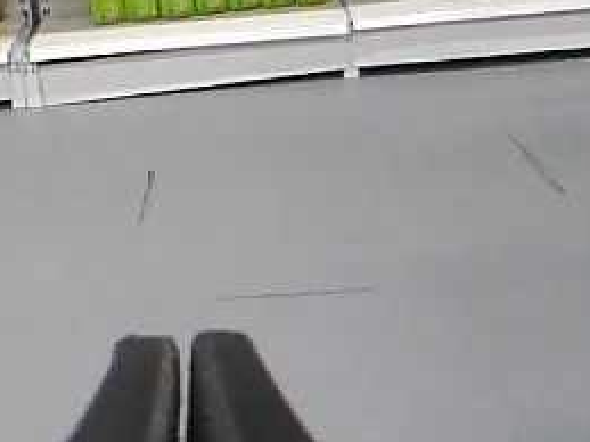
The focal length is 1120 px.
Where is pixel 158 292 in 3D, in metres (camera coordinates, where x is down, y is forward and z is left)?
(0.135, 2.104, 0.256)

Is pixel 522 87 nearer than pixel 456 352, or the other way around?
pixel 456 352

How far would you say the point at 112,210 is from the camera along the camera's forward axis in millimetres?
2432

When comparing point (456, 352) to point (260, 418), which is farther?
point (456, 352)

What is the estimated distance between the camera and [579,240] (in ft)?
7.23

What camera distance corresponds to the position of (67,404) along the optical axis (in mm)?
1792

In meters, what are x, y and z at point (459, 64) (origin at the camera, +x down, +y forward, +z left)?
(-0.435, 3.177, -0.452)

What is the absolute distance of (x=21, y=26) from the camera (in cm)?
328.0

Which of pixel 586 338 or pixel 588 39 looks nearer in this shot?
pixel 586 338

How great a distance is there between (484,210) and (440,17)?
92.8 cm

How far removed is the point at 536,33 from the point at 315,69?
603mm

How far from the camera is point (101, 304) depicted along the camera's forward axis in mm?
2070

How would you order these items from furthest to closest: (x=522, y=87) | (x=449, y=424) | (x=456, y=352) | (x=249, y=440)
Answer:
1. (x=522, y=87)
2. (x=456, y=352)
3. (x=449, y=424)
4. (x=249, y=440)

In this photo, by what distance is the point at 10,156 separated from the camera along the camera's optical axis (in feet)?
9.09

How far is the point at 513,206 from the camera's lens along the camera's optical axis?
2.35 metres

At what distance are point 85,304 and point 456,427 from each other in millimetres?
734

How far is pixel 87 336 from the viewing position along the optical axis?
1973mm

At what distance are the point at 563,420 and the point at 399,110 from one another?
1.30m

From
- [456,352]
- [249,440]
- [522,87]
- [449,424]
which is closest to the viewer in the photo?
[249,440]

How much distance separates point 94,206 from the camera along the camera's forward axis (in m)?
2.46

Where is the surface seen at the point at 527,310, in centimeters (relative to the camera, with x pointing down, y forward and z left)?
(15.0, 198.5, -38.9)

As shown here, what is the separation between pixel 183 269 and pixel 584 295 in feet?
2.37

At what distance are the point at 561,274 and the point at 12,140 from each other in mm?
1461
